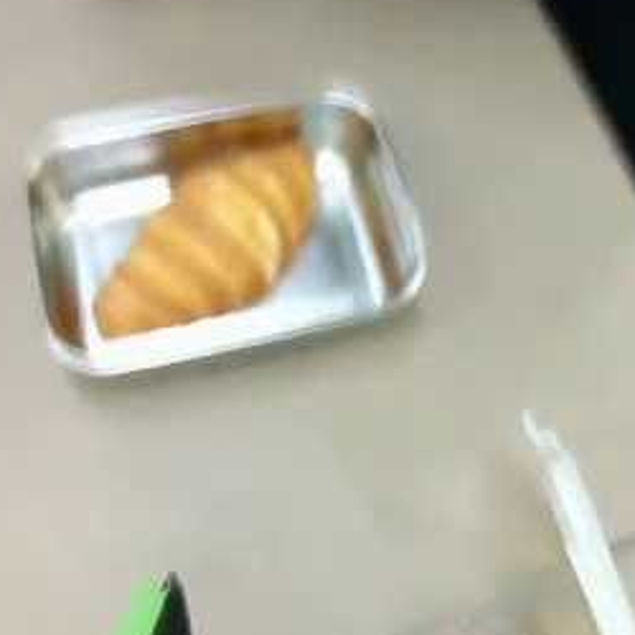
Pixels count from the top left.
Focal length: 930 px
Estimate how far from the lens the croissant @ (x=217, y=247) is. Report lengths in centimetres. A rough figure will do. 44
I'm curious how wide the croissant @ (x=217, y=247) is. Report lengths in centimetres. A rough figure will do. 7
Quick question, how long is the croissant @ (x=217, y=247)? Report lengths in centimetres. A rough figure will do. 10
